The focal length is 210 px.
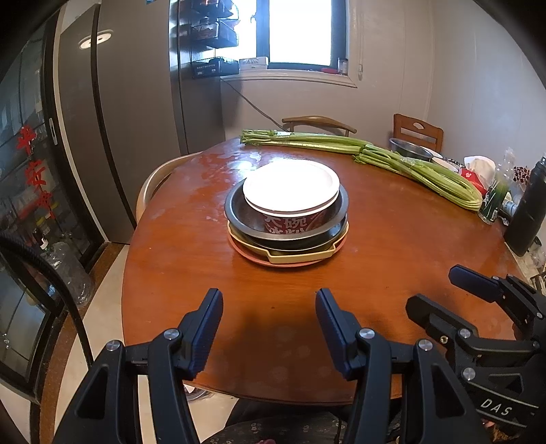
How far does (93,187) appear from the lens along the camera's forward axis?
0.968 m

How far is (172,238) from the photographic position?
0.288 m

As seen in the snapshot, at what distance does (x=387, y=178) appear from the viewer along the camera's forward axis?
46.7 cm

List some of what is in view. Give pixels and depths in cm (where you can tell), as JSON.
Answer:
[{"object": "yellow tray", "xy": [300, 256], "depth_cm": 21.0}, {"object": "metal bowl", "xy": [409, 148]}, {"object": "round wooden table", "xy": [392, 239], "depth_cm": 29.3}, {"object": "white plate", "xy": [291, 185], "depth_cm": 22.4}, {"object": "fridge", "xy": [136, 102], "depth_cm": 63.5}, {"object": "red patterned bowl", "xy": [290, 223], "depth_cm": 20.0}]

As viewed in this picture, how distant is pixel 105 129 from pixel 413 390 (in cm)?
127.4

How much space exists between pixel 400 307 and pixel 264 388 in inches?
6.87

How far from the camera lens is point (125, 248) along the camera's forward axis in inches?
50.65

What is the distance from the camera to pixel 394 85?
968mm

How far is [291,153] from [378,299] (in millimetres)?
463

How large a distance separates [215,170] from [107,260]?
1.345 metres

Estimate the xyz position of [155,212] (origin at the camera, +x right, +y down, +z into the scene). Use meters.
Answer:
(-0.211, -0.048, 0.339)

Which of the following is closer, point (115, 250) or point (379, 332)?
point (379, 332)

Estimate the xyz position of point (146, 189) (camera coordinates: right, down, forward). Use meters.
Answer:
(-0.330, -0.130, 0.475)

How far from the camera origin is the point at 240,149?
0.578m

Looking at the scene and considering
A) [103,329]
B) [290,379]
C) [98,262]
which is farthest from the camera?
[98,262]

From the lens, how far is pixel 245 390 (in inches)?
5.75

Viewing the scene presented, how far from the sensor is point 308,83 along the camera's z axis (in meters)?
1.081

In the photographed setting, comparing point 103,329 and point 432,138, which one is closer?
point 103,329
